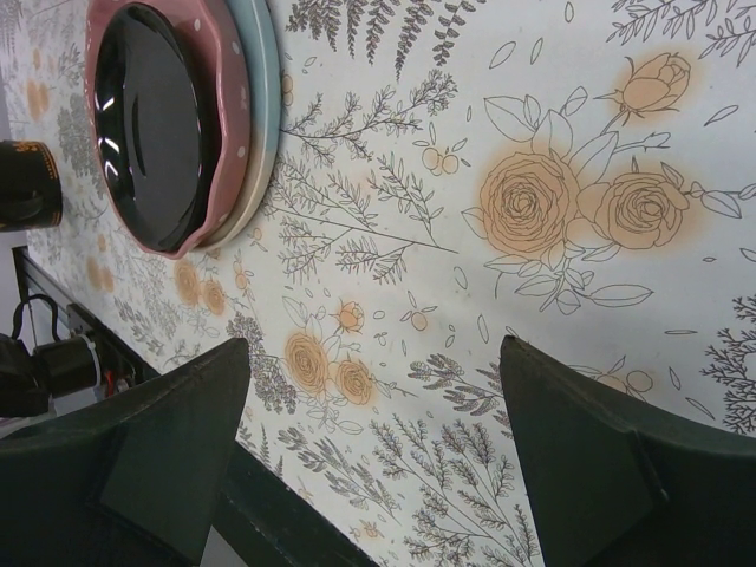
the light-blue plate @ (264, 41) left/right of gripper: left
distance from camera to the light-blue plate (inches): 9.4
